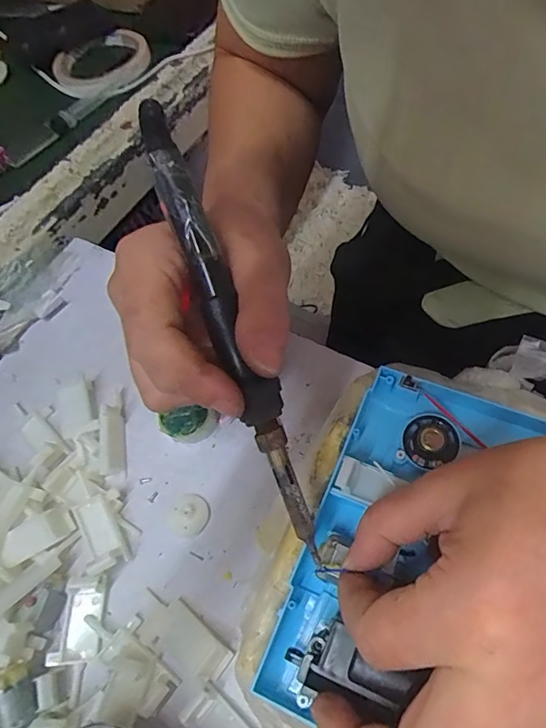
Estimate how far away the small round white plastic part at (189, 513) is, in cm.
26.0
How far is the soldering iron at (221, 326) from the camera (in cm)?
18.7
